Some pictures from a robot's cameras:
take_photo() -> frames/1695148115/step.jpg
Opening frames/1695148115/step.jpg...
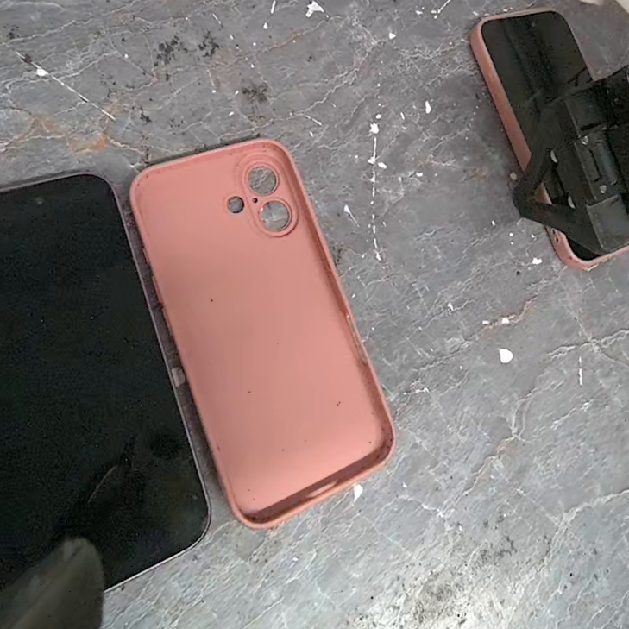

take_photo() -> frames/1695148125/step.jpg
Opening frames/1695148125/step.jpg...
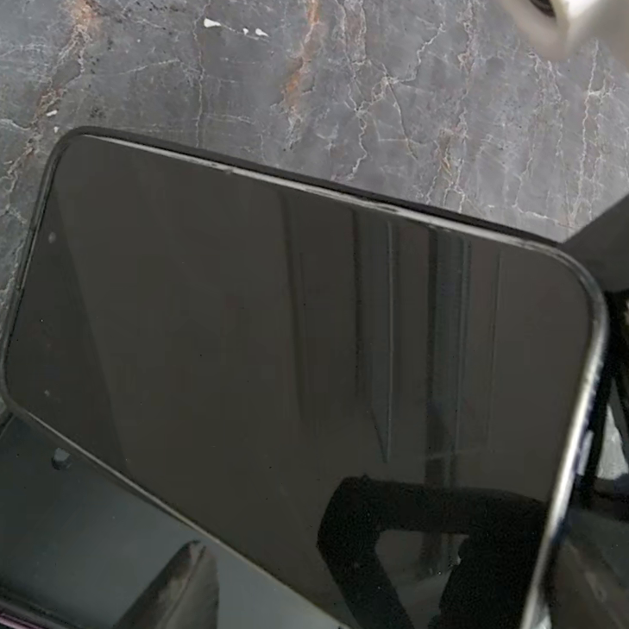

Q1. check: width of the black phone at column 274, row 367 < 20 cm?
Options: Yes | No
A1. Yes

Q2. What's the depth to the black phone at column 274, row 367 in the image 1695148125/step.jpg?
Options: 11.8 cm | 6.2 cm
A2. 11.8 cm

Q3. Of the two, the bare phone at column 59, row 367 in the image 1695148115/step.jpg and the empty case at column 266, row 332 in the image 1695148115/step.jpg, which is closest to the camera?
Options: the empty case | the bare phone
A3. the bare phone

